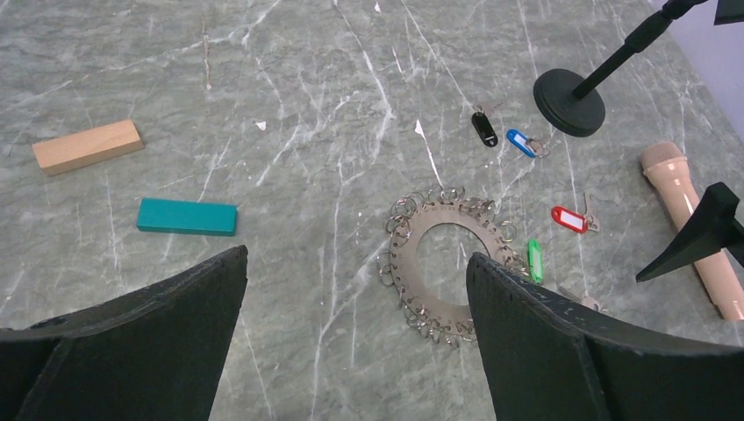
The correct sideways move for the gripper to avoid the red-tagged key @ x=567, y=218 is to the left.
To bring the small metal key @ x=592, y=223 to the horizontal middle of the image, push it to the left.
